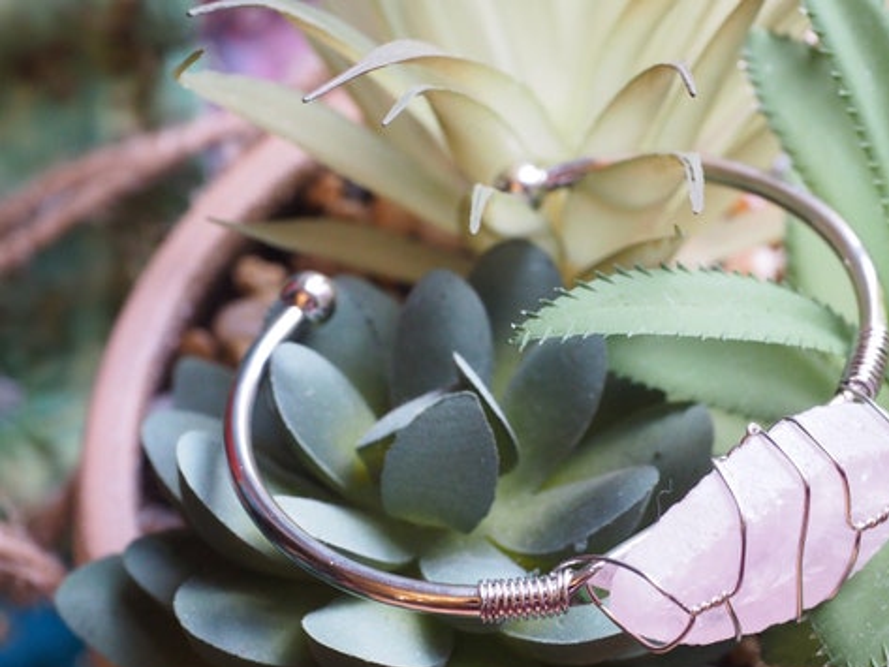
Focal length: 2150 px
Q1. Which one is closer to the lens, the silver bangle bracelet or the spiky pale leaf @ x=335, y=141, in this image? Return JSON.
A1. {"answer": "silver bangle bracelet"}

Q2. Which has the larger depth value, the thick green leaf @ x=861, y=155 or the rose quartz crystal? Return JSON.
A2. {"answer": "thick green leaf"}

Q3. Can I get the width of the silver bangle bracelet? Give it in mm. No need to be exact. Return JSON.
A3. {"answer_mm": 63}

